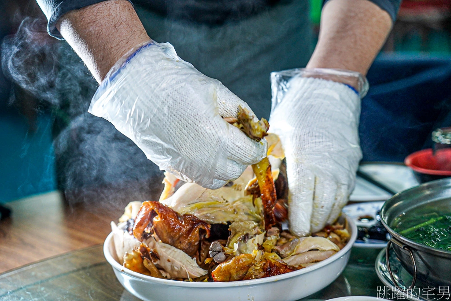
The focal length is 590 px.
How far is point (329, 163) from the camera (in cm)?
69.3
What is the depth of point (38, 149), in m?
0.713
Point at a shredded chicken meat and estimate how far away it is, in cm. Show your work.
Location: (221, 226)
Edges: (115, 241), (344, 224)
Span in the image = √((344 - 115)² + (241 - 224)²) = 230 px
Real span ≈ 24.6 cm
Distance = focal length · real span / span in the image = 590 · 24.6 / 230 = 63.1 cm
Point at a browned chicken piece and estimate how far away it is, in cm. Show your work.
Location: (261, 165)
Edges: (245, 109), (274, 224)
Span in the image = √((274 - 245)² + (224 - 109)²) = 119 px
Real span ≈ 13.0 cm
Distance = focal length · real span / span in the image = 590 · 13.0 / 119 = 64.5 cm
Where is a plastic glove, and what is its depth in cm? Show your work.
Location: (176, 117)
Edges: (112, 68), (245, 167)
Span in the image = √((245 - 112)² + (167 - 68)²) = 166 px
Real span ≈ 16.3 cm
Distance = focal length · real span / span in the image = 590 · 16.3 / 166 = 57.9 cm
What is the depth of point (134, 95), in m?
0.574
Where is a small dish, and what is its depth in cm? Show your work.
Location: (366, 221)
Edges: (360, 202), (374, 248)
Span in the image = √((374 - 360)² + (248 - 202)²) = 48 px
Real span ≈ 6.6 cm
Distance = focal length · real span / span in the image = 590 · 6.6 / 48 = 81.1 cm
